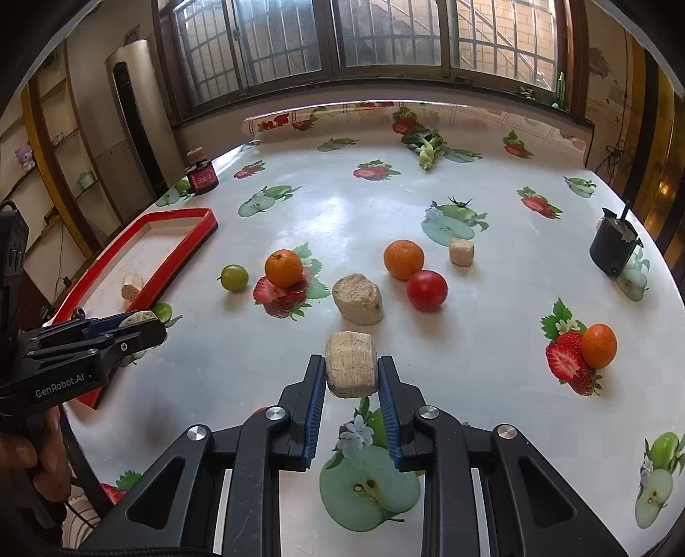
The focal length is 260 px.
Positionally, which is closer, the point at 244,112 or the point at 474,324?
the point at 474,324

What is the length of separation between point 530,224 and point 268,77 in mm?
1836

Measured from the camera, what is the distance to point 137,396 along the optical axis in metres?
0.172

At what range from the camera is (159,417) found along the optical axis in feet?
0.527

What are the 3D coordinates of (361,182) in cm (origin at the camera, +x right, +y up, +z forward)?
(1.7, 16.7, 36.6)

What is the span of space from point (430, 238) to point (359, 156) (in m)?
0.276

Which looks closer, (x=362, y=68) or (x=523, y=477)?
(x=523, y=477)

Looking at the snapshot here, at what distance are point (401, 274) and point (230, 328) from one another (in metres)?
0.157

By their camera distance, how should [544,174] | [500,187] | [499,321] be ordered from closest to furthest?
[499,321] → [500,187] → [544,174]

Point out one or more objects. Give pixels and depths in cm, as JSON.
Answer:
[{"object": "fruit-print tablecloth", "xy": [343, 206], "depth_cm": 32.6}]

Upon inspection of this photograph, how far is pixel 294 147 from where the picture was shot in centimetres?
54.0

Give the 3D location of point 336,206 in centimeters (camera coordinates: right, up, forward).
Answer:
(-1.7, 11.4, 32.7)

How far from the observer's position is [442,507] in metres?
0.040

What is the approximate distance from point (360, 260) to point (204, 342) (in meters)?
0.167

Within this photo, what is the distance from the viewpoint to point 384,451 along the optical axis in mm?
142

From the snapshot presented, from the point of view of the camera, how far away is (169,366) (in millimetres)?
193

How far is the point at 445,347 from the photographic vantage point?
0.605 feet

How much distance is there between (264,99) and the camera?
48.28 inches
